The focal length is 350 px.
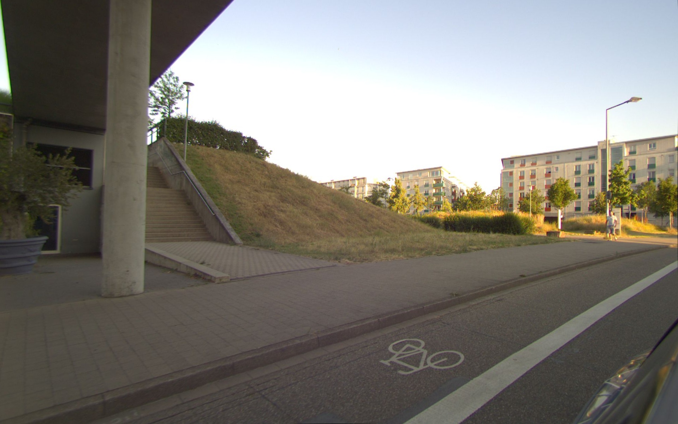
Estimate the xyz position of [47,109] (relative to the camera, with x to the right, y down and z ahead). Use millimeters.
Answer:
(-11793, -3919, 14411)

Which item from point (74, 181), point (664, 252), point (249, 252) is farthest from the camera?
point (664, 252)

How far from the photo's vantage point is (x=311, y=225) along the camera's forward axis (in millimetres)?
17293

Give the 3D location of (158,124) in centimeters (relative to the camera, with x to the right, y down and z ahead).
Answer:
(-1086, -499, 2167)

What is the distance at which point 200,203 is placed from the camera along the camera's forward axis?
1600 centimetres

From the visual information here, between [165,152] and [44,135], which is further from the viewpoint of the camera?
[165,152]

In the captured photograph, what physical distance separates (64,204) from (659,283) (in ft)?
45.2

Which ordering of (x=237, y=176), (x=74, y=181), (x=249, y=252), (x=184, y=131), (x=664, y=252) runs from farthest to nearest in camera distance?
(x=184, y=131) → (x=237, y=176) → (x=664, y=252) → (x=249, y=252) → (x=74, y=181)

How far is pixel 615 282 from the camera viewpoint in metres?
7.80

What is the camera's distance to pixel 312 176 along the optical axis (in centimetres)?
2611

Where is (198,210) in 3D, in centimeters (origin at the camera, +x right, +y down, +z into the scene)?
(-630, 12, 1621)

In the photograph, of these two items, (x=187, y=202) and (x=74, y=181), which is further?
(x=187, y=202)

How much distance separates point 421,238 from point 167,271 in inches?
470

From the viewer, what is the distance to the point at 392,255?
10.5m

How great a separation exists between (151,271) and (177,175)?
38.2ft

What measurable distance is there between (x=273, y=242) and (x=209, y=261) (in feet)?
12.8

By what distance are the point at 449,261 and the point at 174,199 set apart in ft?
42.0

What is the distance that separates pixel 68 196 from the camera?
8135 mm

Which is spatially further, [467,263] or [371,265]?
[467,263]

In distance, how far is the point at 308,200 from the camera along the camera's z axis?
21264 millimetres

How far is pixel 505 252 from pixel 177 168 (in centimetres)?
1616

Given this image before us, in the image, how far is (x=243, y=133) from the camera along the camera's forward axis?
82.1ft

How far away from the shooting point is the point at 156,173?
20.5m
